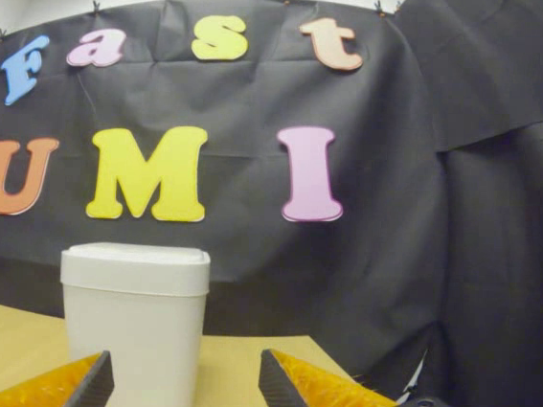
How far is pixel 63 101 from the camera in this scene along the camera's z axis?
79.5cm

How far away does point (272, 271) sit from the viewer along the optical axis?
79.2 centimetres

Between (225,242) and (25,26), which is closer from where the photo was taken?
(225,242)

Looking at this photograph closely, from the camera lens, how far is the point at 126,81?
2.753 feet

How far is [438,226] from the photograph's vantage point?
83.8cm

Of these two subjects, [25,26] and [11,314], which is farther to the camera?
[25,26]

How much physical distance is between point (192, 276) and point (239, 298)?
47.1 centimetres

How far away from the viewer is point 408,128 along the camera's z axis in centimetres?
86.9

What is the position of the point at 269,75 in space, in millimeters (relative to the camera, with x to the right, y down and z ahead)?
(16, -450, 890)

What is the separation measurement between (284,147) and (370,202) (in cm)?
29.0

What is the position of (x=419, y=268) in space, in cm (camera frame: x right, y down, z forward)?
(45.2, 20.1, 82.1)

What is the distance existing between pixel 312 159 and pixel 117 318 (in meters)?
0.661

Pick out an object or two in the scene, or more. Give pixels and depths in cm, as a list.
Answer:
- bin [135,337]: 32.0 cm
- lid [135,264]: 32.4 cm

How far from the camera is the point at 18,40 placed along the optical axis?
0.792 metres

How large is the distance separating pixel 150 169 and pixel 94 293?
1.817 feet

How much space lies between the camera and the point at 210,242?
789mm

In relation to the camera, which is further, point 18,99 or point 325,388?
point 18,99

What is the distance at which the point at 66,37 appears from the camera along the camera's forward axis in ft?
2.754
